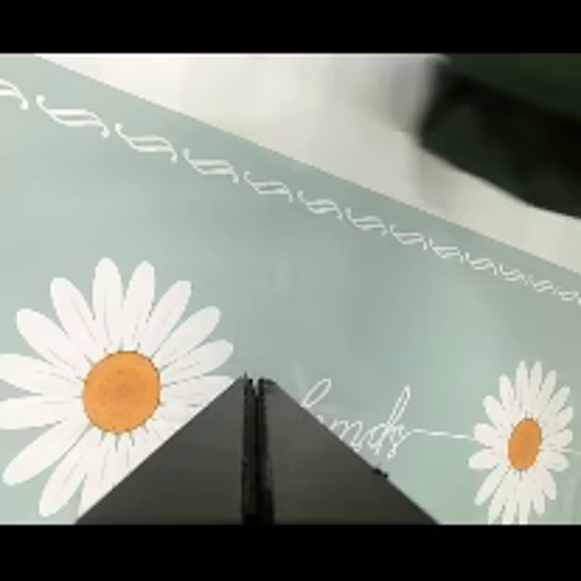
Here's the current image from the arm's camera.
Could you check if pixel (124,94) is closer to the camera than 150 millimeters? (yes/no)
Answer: No
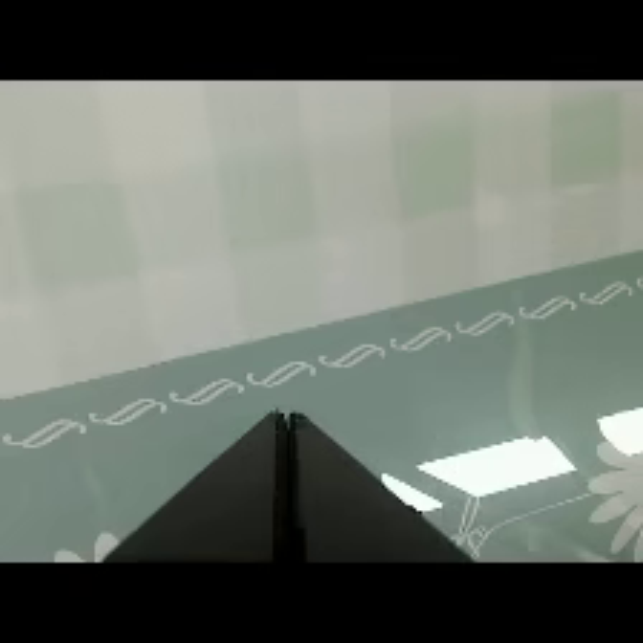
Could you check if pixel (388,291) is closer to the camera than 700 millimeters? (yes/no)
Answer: Yes
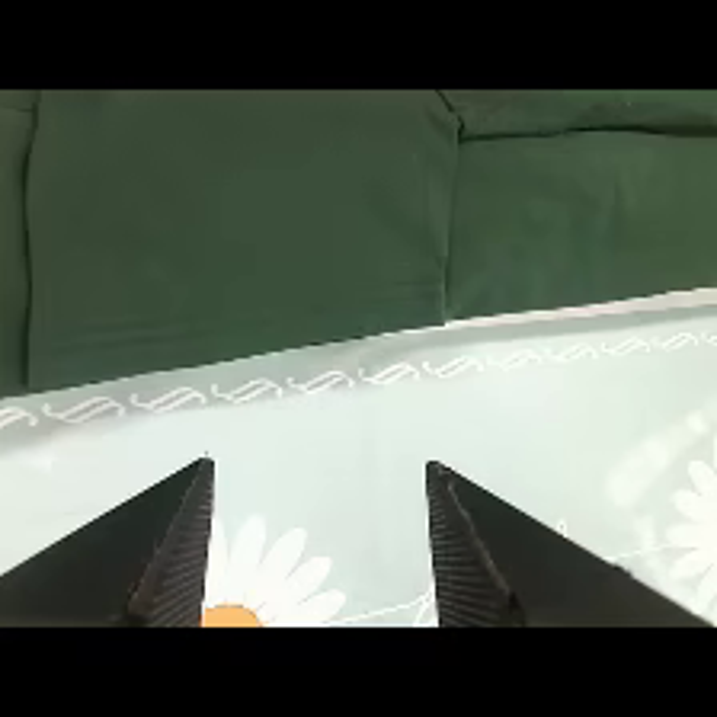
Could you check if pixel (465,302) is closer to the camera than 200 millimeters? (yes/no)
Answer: No
